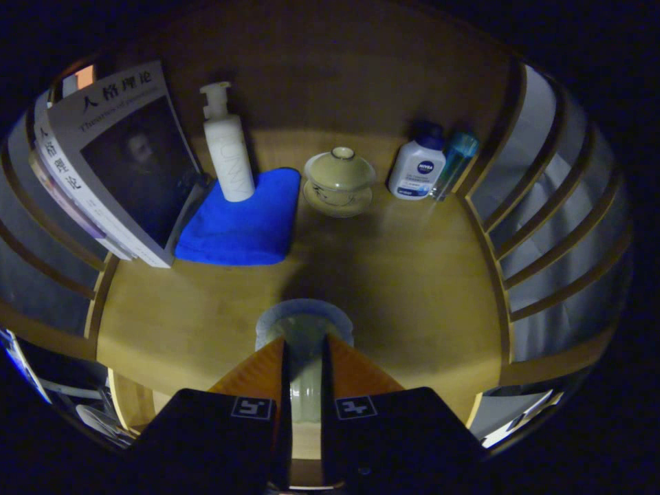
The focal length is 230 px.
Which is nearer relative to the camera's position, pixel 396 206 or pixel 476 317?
pixel 476 317

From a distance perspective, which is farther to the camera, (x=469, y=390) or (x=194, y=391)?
(x=469, y=390)

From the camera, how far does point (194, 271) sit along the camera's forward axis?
9.17 inches

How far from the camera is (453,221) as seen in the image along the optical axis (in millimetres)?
317

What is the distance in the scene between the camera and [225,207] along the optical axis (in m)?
0.276

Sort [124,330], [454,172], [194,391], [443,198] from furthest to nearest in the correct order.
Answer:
[443,198] > [454,172] > [124,330] > [194,391]

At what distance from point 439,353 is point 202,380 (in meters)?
0.258

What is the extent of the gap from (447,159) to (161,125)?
36.8 centimetres

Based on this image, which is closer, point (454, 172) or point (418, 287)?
point (418, 287)

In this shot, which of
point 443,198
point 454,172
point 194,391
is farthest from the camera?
point 443,198

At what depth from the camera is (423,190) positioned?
0.303 m

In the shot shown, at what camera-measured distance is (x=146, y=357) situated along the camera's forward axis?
0.162 m

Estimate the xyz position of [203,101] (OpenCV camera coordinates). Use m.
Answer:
(-0.144, -0.206, 0.182)

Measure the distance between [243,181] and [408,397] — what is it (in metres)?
0.294

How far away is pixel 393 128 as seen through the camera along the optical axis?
0.246m

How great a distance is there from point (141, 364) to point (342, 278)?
0.271 metres

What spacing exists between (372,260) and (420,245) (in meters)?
0.076

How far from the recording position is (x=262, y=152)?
10.90 inches

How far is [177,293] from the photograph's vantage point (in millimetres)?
214

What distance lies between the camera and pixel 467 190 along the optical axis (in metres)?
0.313

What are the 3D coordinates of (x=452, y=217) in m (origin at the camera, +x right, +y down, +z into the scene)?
(0.198, -0.056, 0.322)

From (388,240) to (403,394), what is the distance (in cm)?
23.6

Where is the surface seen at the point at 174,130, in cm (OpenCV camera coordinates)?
(-18.7, -17.1, 19.2)
